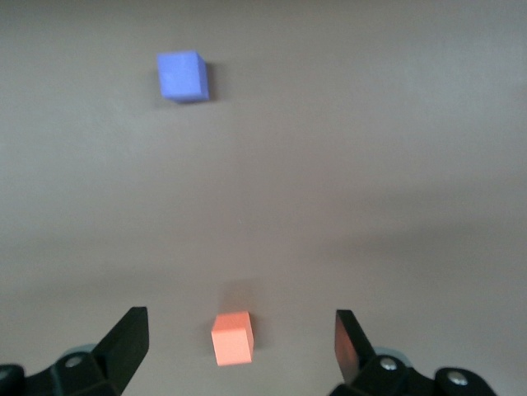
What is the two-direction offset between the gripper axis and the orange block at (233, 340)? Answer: Left 1.6 inches / down 9.0 inches
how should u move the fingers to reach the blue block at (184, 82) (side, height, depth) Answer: Left 4.2 inches / up 7.7 inches / forward 13.1 inches
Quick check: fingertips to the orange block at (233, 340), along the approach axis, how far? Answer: Roughly 14.3 inches
